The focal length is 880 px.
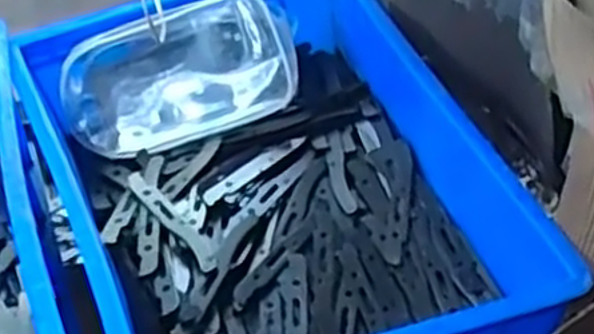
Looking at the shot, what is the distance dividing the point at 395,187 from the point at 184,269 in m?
0.182

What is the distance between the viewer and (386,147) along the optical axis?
2.471 ft

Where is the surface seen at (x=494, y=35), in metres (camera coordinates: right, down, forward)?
(0.150, -0.100, 0.661)

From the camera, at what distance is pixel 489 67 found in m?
0.693

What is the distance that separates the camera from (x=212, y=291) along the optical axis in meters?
0.658

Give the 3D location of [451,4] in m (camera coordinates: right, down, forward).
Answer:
(0.119, -0.125, 0.675)

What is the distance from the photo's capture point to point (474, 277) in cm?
67.3

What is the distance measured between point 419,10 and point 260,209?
0.690 feet

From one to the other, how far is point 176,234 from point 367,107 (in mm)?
206

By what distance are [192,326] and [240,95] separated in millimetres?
219

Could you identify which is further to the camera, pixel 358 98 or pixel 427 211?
pixel 358 98

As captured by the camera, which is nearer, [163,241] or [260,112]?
[163,241]

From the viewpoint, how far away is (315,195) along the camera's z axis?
2.405ft

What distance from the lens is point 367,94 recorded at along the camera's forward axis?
0.787 m

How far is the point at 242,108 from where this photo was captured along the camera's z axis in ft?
2.520

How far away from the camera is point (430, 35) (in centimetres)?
74.0

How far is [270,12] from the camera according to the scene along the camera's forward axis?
78.8cm

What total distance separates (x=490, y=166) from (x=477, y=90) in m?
0.121

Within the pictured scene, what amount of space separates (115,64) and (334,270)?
268 millimetres

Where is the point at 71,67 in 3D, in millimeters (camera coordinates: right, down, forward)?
(-189, -84, 766)
